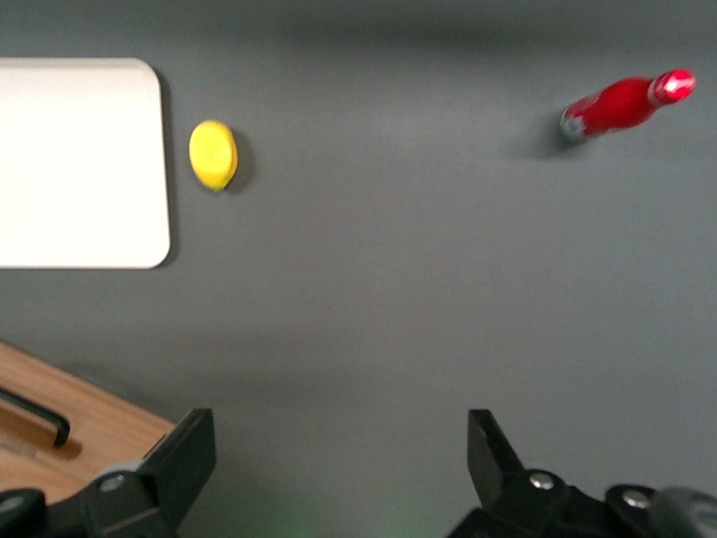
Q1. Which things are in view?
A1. I can see a white rounded rectangular board or tray, a yellow lemon-like object, a red bottle, part of a wooden piece with a black handle, and black gripper parts.

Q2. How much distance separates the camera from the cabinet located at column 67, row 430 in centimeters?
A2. Somewhere near 50.6 cm.

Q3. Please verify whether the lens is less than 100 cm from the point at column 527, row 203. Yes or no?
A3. yes

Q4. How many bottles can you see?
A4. Just one.

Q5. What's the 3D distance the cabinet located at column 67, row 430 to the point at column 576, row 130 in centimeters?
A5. I'd say 72.1 cm.

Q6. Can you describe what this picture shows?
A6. It shows a plain grey surface seen from above my black gripper, with a pale flat panel and a yellow roundish object on the left, a red bottle at the upper right, and a wooden item with a dark handle in the lower left corner.

